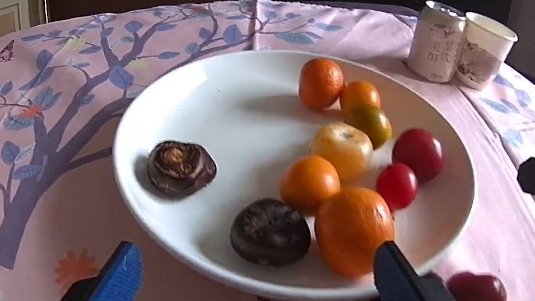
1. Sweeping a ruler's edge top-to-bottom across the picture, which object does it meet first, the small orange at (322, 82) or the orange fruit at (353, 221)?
The small orange.
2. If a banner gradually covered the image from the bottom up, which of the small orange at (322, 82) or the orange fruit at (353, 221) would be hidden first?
The orange fruit.
